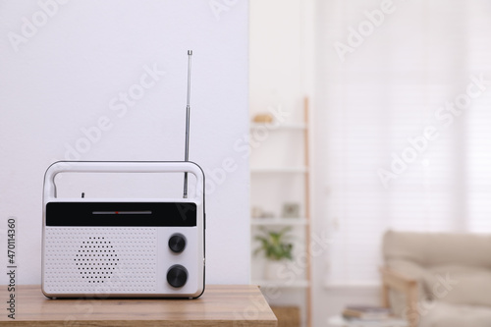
how wide would u say the white radio seen at 125,236 is
Give it in m. Around 0.23m.
Along whichever side is longest, how long is the radio speaker grille seen at 100,259? Give it in m. Around 0.16m.
Give me the depth of the white radio seen at 125,236. Give it in m. Around 1.26m.
